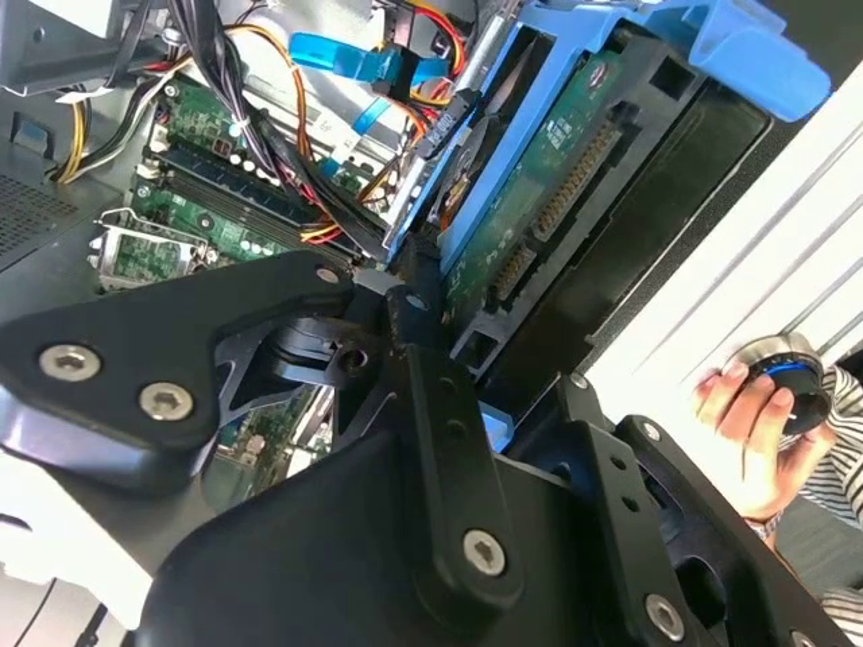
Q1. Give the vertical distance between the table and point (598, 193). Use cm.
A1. Measured up from the table, point (598, 193) is at 25.6 cm.

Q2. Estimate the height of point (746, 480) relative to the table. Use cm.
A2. Measured up from the table, point (746, 480) is at 6.7 cm.

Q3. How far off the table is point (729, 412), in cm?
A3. Measured up from the table, point (729, 412) is at 4.8 cm.

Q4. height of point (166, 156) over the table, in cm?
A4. Point (166, 156) is 3.5 cm above the table.

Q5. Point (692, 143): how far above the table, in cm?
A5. Relative to the table, the height of point (692, 143) is 26.0 cm.

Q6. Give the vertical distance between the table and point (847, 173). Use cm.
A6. Relative to the table, the height of point (847, 173) is 0.0 cm.

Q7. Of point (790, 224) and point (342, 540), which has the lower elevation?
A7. The one that's lower is point (790, 224).

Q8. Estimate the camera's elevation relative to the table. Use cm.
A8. The camera is 35.7 cm above the table.

